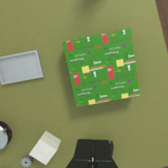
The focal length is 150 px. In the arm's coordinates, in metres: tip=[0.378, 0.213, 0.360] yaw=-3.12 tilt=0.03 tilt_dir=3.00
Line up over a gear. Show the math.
Gear: at (26, 160)
Where the gripper would land: (91, 88)
Gap right in the image ≈ -0.193 m
Gap up in the image ≈ -0.235 m
Image right, in the arm's axes = (cos(yaw), sin(yaw)) = (cos(-3.12), sin(-3.12)) = (-1.000, -0.022)
Image up, in the arm's axes = (-sin(yaw), cos(yaw)) = (0.022, -1.000)
Move = gap right * image right + gap up * image up = -0.193 * (-1.000, -0.022) + (-0.235) * (0.022, -1.000) = (0.188, 0.239) m
New position = tip + move = (0.378, 0.213) + (0.188, 0.239) = (0.566, 0.452) m
Distance to move = sqrt(0.188^2 + 0.239^2) = 0.304 m
Lined up already (within 0.02 m)? 0.304 >= 0.02, so no
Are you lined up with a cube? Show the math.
Cube: at (45, 147)
Where the gripper would land: (91, 88)
Gap right in the image ≈ -0.123 m
Gap up in the image ≈ -0.167 m
Image right, in the arm's axes = (cos(yaw), sin(yaw)) = (cos(-3.12), sin(-3.12)) = (-1.000, -0.022)
Image up, in the arm's axes = (-sin(yaw), cos(yaw)) = (0.022, -1.000)
Move = gap right * image right + gap up * image up = -0.123 * (-1.000, -0.022) + (-0.167) * (0.022, -1.000) = (0.119, 0.170) m
New position = tip + move = (0.378, 0.213) + (0.119, 0.170) = (0.497, 0.383) m
Distance to move = sqrt(0.119^2 + 0.170^2) = 0.208 m
Lined up (within 0.02 m)? 0.208 >= 0.02, so no
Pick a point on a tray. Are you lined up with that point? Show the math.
Tray: at (19, 67)
Where the gripper would land: (91, 88)
Gap right in the image ≈ -0.206 m
Gap up in the image ≈ 0.048 m
Image right, in the arm's axes = (cos(yaw), sin(yaw)) = (cos(-3.12), sin(-3.12)) = (-1.000, -0.022)
Image up, in the arm's axes = (-sin(yaw), cos(yaw)) = (0.022, -1.000)
Move = gap right * image right + gap up * image up = -0.206 * (-1.000, -0.022) + 0.048 * (0.022, -1.000) = (0.207, -0.043) m
New position = tip + move = (0.378, 0.213) + (0.207, -0.043) = (0.585, 0.170) m
Distance to move = sqrt(0.207^2 + (-0.043)^2) = 0.211 m
Lined up (within 0.02 m)? 0.211 >= 0.02, so no
